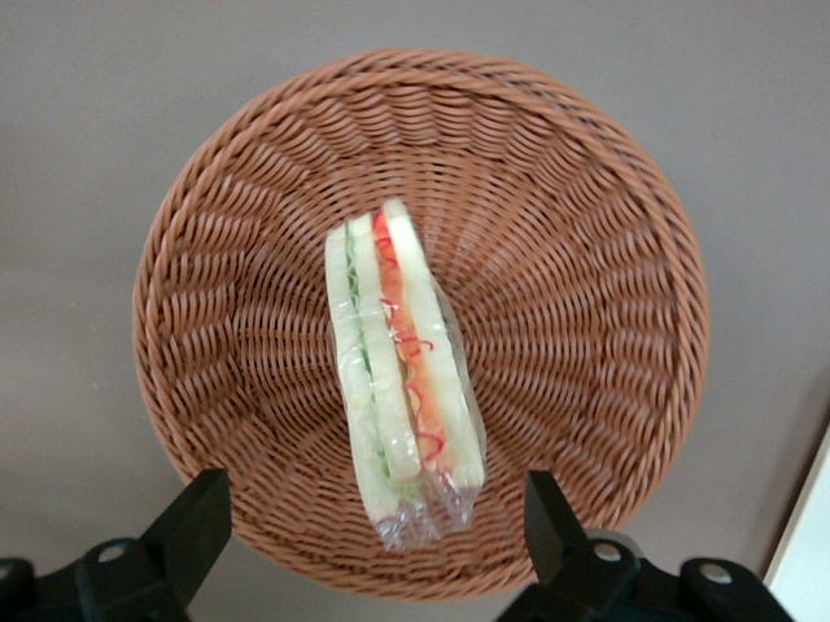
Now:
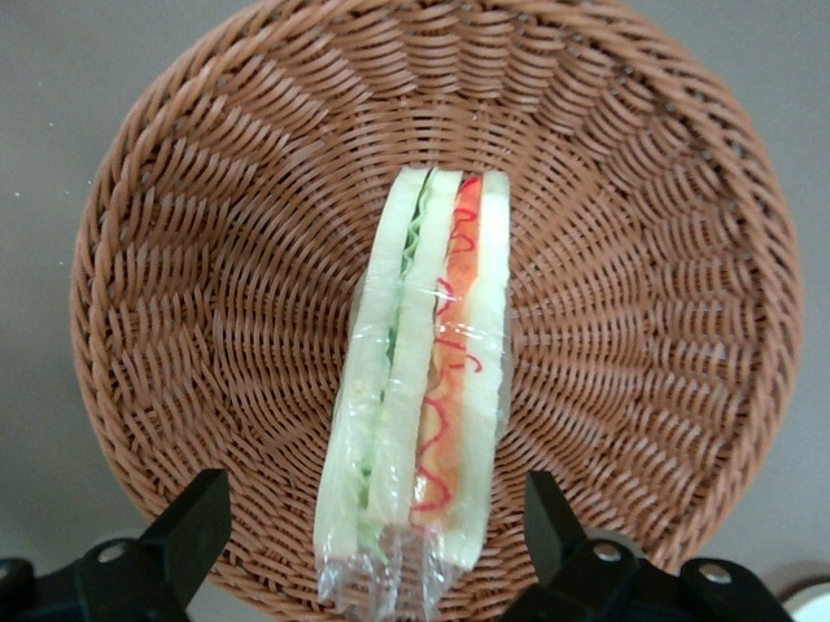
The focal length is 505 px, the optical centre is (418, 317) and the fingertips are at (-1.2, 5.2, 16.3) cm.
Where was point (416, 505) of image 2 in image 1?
[422, 459]
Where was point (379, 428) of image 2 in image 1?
[377, 420]
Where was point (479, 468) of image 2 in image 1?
[456, 414]
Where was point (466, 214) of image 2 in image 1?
[383, 241]
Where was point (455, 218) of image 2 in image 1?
[378, 248]
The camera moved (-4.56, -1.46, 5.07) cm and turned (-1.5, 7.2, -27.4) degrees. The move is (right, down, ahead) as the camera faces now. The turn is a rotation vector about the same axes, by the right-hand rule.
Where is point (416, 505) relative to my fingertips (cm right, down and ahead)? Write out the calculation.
Match in image 1: (422, 459)
Lens distortion: small
With the camera's turn undone = (422, 459) rotated by (1.5, -7.2, 27.4) degrees = (297, 418)
Shift in x = 297 - 416 = -119 px
Pixels from centre = 297 - 418 = -121 px
Depth = (focal length * move right - pixels from centre * move ahead) / shift = (505 * (-4.56) - (-121) * 5.07) / (-119) = (-2302.8 - (-613.47)) / (-119) = -1689.33 / (-119) = 14.2 cm
Right of the camera = (x - centre x) * depth / focal length = (416 - 418) * 14.2 / 505 = -0.1 cm
Down from the camera = (y - centre y) * depth / focal length = (505 - 317) * 14.2 / 505 = 5.3 cm
Offset = (right, down, depth) - fingertips = (-0.1, 5.3, 14.2) - (-1.2, 5.2, 16.3) = (1.1, 0.1, -2.1) cm
Is that point where the fingertips would close? yes
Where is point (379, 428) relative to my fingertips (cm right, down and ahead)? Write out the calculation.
Match in image 1: (377, 420)
Lens distortion: small
With the camera's turn undone = (377, 420) rotated by (1.5, -7.2, 27.4) degrees = (274, 363)
Shift in x = 274 - 379 = -105 px
Pixels from centre = 274 - 418 = -144 px
Depth = (focal length * move right - pixels from centre * move ahead) / shift = (505 * (-4.56) - (-144) * 5.07) / (-105) = (-2302.8 - (-730.08)) / (-105) = -1572.72 / (-105) = 15.0 cm
Right of the camera = (x - centre x) * depth / focal length = (379 - 418) * 15.0 / 505 = -1.2 cm
Down from the camera = (y - centre y) * depth / focal length = (428 - 317) * 15.0 / 505 = 3.3 cm
Offset = (right, down, depth) - fingertips = (-1.2, 3.3, 15.0) - (-1.2, 5.2, 16.3) = (0.0, -1.9, -1.3) cm
Is that point where the fingertips would close? no
